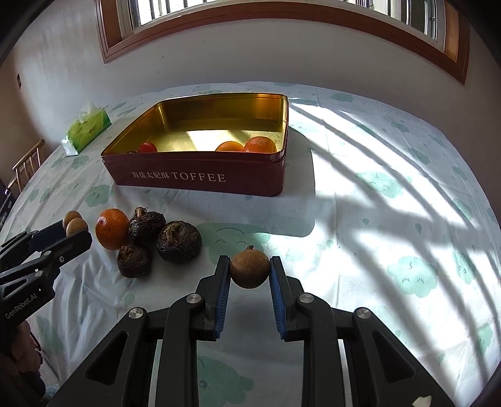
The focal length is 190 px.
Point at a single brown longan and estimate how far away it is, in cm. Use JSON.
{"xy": [249, 271], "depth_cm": 10.5}
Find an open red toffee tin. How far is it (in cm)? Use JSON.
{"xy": [200, 178], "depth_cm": 19.0}
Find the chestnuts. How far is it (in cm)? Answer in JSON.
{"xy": [178, 241], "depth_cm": 14.2}
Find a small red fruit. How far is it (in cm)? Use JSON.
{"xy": [147, 146], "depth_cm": 22.7}
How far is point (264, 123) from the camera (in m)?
0.29
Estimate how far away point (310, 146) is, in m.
0.25
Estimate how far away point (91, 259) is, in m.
0.15
